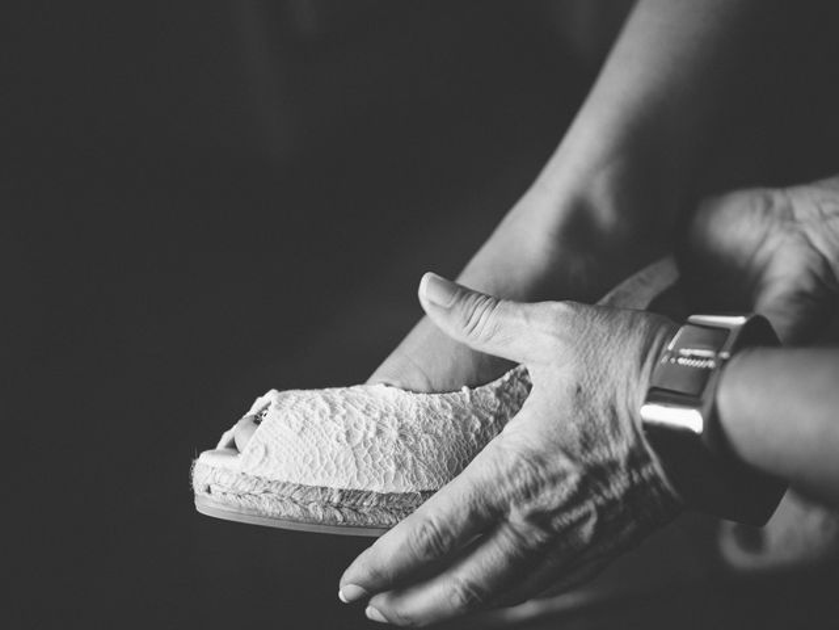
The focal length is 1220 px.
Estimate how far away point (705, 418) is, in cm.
44.3
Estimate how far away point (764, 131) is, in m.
0.662
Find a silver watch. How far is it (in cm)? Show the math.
Location: (699, 420)
Edges: (694, 315), (722, 517)
Span in pixels = sqrt((722 - 694)**2 + (517 - 315)**2) = 204 px
Physical span ~ 7.6 cm
Depth = focal length * physical span / span in pixels = 1220 * 7.6 / 204 = 45.5 cm
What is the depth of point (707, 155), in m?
0.632
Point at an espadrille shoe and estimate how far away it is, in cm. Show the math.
Location: (366, 444)
Edges: (201, 511), (673, 282)
Span in pixels = sqrt((673 - 201)**2 + (511 - 282)**2) = 525 px
Physical span ~ 22.1 cm
Depth = focal length * physical span / span in pixels = 1220 * 22.1 / 525 = 51.4 cm
